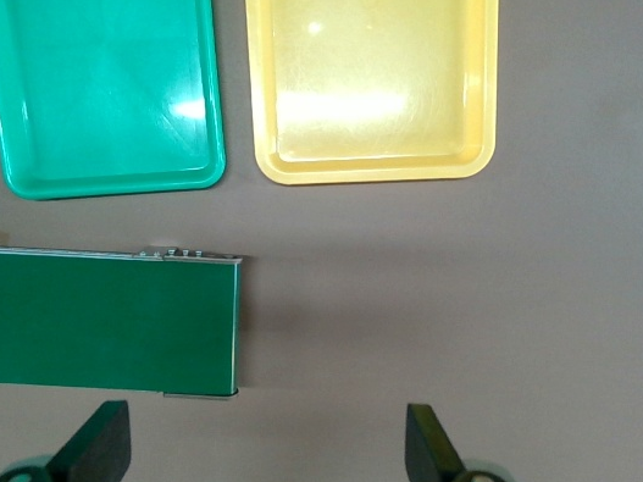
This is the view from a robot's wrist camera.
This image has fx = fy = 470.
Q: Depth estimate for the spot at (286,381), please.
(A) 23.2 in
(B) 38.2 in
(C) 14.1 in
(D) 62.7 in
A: A
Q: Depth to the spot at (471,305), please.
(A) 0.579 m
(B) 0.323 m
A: A
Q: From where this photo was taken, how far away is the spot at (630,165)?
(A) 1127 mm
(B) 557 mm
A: B
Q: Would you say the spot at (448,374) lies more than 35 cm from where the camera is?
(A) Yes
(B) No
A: A
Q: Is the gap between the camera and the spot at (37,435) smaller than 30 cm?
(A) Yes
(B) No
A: B
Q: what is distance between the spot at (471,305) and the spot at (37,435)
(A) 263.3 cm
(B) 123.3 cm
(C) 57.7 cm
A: C
